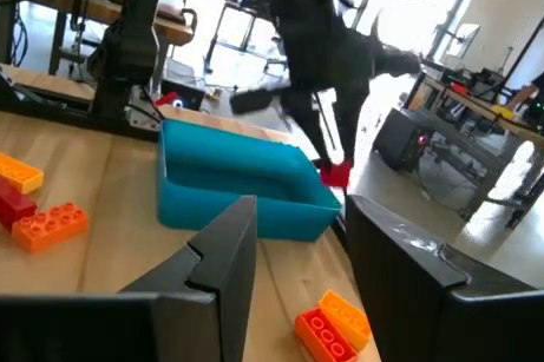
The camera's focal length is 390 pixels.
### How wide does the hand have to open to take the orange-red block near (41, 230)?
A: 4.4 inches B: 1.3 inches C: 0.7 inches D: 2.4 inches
B

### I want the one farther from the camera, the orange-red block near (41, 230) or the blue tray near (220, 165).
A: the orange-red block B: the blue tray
B

